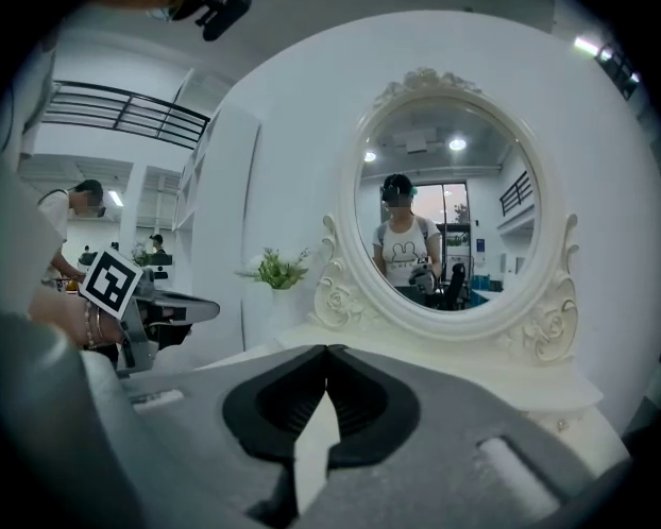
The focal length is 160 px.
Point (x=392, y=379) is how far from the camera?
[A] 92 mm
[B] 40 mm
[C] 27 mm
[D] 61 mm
[D] 61 mm
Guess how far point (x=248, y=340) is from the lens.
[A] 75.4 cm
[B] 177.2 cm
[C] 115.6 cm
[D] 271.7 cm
[A] 75.4 cm
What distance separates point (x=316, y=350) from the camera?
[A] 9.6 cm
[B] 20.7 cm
[A] 9.6 cm
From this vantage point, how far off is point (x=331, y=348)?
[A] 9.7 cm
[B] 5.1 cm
[A] 9.7 cm
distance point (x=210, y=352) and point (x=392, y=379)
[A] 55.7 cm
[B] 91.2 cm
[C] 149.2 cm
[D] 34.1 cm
[B] 91.2 cm
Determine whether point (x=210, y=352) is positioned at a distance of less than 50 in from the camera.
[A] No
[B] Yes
[B] Yes
